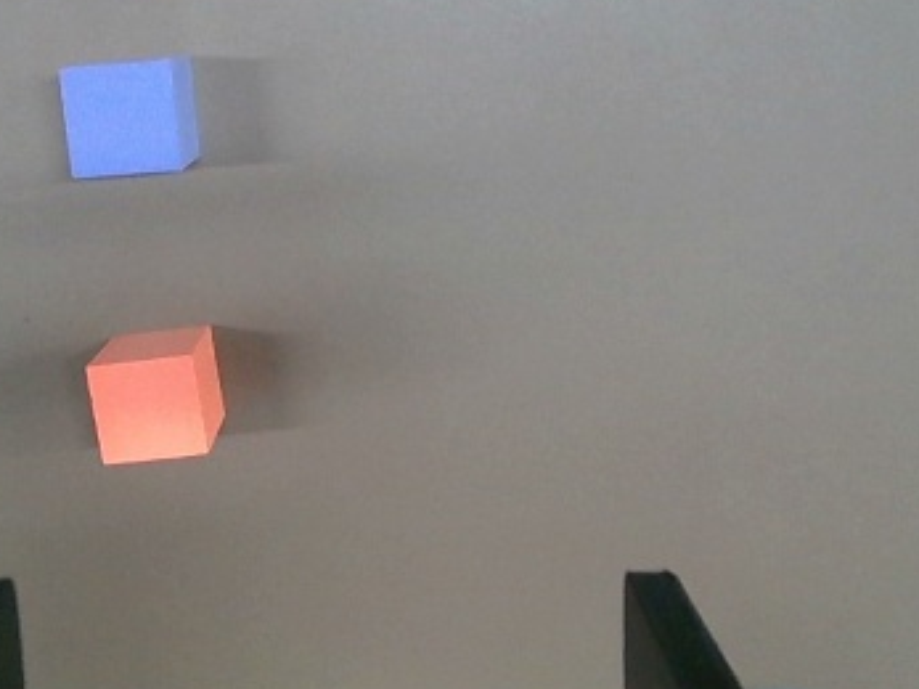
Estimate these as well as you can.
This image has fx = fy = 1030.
Turning the photo upside down by spinning it 180 degrees, on which side would the orange block at pixel x=157, y=401 appear, left or right?
Answer: right
Which vertical line of a 3x3 composition grid lies closer to the orange block at pixel x=157, y=401: left or right?
Answer: left
As the wrist camera sees it, which direction, left or right, takes the gripper away from contact with the blue block at pixel x=128, y=109?
Answer: right
